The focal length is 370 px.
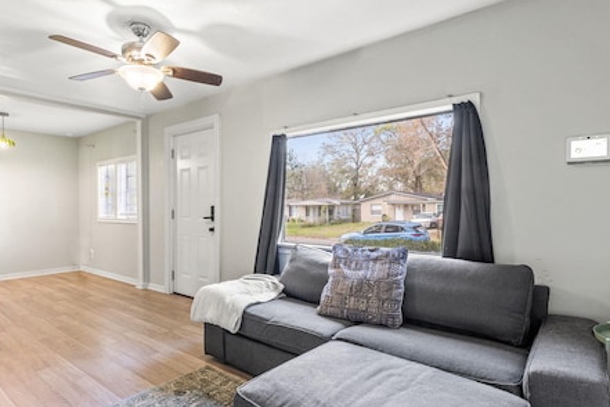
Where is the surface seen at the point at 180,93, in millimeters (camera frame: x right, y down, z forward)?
(-1429, -1254, 4235)

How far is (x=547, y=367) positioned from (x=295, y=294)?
173cm

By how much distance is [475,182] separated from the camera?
7.95ft

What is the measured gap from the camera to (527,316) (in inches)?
78.8

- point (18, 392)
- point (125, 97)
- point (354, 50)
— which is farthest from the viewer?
point (125, 97)

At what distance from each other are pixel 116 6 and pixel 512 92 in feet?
8.42

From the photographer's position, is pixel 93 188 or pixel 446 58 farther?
pixel 93 188

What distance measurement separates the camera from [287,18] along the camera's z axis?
258 cm

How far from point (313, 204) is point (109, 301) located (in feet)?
9.52

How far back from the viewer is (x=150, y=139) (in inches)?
203

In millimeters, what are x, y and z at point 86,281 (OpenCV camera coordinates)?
(-3370, 1212, 5605)

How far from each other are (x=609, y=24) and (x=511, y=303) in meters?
1.61

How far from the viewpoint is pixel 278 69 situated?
3.55 m

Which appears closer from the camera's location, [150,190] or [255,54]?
[255,54]

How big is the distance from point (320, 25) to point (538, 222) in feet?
6.41

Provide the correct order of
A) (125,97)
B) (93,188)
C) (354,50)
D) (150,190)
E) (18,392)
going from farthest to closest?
(93,188) > (150,190) > (125,97) > (354,50) > (18,392)

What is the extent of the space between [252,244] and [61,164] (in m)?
4.72

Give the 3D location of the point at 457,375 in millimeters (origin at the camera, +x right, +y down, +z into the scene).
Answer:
(681, 774, 1648)

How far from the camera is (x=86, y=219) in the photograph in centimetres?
647

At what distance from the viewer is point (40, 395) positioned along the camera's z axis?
225 cm

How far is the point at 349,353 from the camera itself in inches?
71.2

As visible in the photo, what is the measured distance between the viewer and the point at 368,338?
206cm

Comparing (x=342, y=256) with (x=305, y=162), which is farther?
(x=305, y=162)
